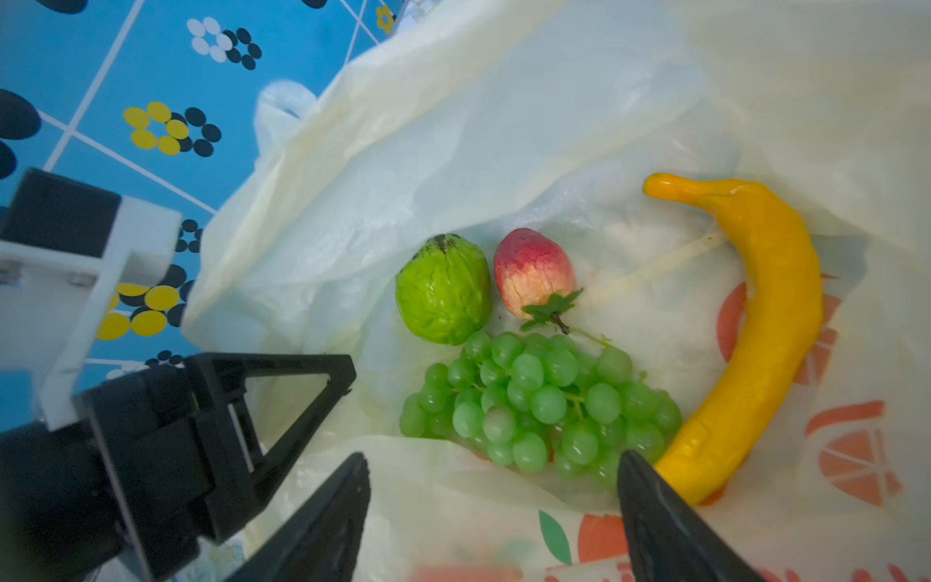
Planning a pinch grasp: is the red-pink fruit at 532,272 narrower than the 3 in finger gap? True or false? true
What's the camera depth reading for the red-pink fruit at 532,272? 7.9 in
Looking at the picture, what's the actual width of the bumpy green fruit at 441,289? 2.6 in
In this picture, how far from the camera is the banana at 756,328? 6.4 in
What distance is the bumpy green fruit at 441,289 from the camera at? 8.3 in
